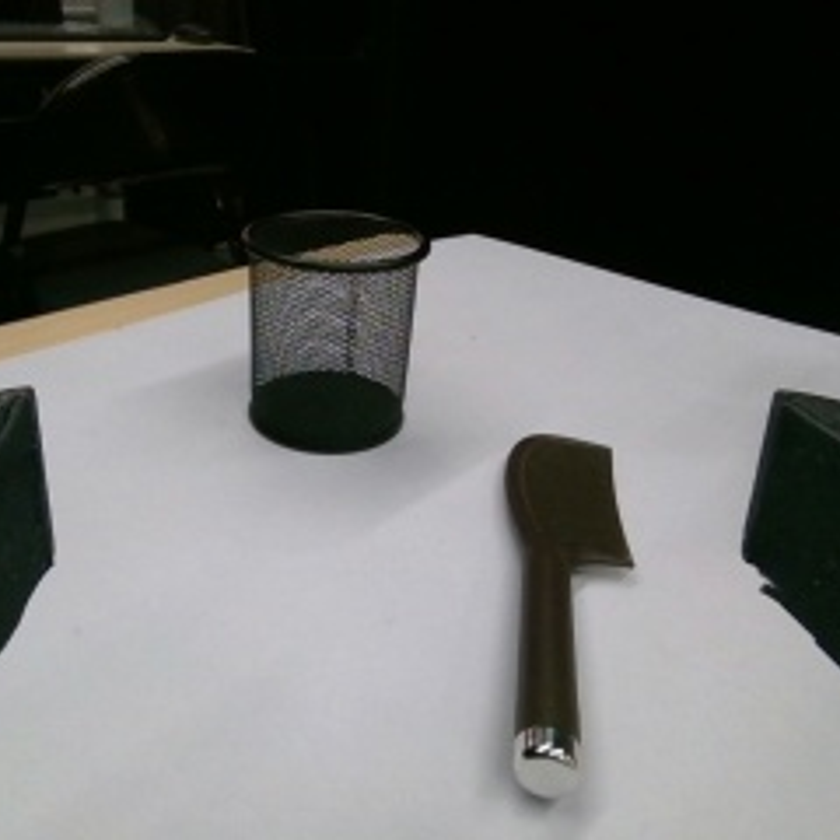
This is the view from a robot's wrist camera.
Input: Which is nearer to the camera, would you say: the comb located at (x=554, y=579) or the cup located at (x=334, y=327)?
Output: the comb
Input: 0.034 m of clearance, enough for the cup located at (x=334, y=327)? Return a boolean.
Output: False
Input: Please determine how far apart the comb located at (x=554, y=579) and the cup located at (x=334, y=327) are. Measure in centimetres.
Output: They're about 14.6 cm apart.
